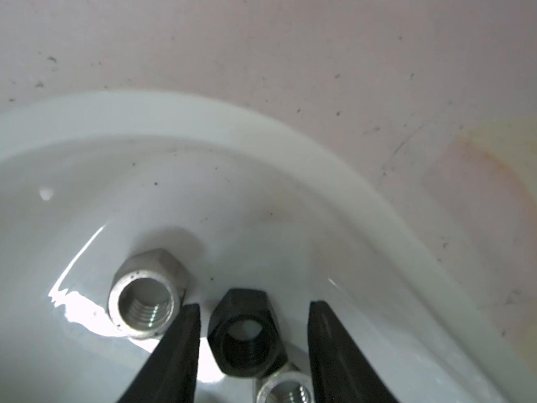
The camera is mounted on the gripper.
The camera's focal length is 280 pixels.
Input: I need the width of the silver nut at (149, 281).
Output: 0.9 inches
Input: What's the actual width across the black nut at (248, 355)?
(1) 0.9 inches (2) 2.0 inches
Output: (1)
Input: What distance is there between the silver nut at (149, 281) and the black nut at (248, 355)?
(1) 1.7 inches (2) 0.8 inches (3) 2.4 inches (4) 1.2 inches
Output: (1)
